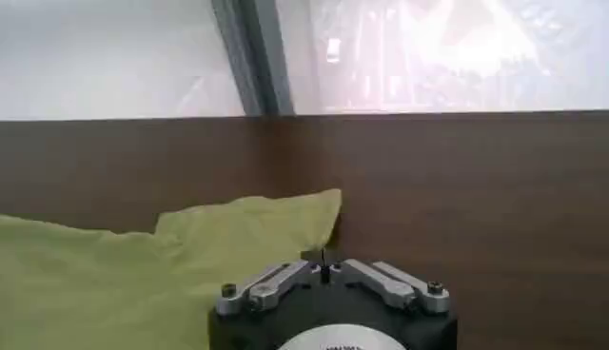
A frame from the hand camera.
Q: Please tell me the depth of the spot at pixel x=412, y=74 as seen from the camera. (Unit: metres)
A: I'd say 0.534 metres.
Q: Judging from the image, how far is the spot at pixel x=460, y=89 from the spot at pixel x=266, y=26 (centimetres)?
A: Around 35.3 centimetres, point to point.
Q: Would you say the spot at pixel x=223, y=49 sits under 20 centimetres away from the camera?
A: Nope
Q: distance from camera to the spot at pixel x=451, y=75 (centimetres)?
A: I'd say 52.4 centimetres.
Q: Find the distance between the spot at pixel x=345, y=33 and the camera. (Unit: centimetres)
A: Maybe 52.1 centimetres.
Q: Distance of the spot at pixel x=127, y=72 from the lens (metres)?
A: Close to 0.610 metres.
